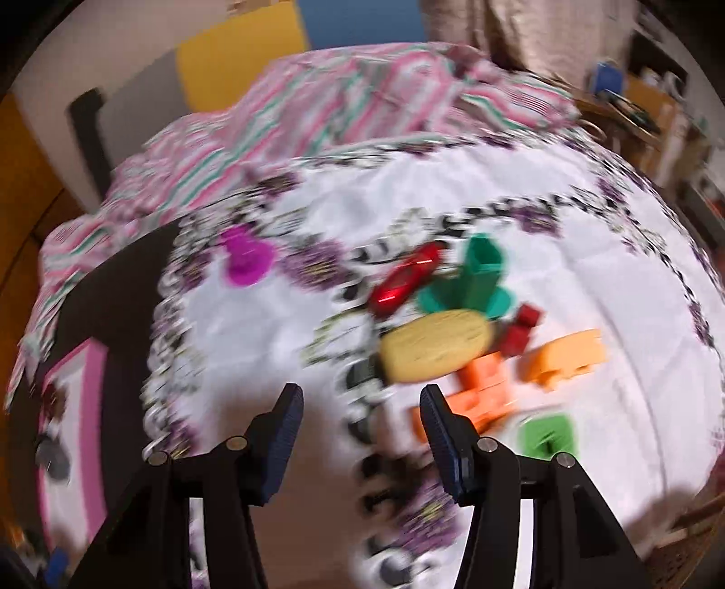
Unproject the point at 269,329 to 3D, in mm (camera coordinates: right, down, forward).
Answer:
(-72, 11, 213)

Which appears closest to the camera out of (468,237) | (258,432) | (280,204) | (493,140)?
(258,432)

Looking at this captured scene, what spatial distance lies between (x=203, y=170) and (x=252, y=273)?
0.395 m

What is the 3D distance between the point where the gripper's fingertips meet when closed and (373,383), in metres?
0.053

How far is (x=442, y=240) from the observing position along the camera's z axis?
0.239 meters

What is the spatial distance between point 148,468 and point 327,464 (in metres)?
0.119

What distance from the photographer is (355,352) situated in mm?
195

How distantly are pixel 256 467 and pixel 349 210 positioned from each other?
0.838 ft

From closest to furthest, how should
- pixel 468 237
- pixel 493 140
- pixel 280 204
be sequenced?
pixel 468 237 < pixel 280 204 < pixel 493 140

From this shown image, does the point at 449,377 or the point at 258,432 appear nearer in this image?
the point at 258,432

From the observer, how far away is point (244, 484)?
61 millimetres

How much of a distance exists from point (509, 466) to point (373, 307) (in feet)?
0.513

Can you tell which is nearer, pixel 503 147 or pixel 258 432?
pixel 258 432

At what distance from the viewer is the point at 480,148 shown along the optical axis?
12.41 inches

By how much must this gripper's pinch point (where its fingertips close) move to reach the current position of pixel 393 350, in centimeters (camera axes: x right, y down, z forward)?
(2.0, -1.6, 4.0)

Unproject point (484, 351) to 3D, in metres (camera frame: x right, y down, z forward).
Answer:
(0.085, 0.025, 0.177)

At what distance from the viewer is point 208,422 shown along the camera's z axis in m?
0.177

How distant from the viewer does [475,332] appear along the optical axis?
165 mm

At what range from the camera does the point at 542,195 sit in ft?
0.851

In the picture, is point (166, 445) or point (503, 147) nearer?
point (166, 445)

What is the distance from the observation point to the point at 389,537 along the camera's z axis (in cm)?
12.6

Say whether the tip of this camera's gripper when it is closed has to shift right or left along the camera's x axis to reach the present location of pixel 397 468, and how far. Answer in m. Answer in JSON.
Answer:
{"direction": "right", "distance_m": 0.021}

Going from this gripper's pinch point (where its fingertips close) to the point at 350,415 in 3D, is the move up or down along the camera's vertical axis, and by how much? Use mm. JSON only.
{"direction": "down", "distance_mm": 27}

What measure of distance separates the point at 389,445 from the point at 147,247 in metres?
0.422

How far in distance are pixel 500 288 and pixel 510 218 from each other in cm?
9.9

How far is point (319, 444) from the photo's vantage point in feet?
0.536

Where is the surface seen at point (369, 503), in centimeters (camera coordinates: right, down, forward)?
(0.6, 11.2, 13.9)
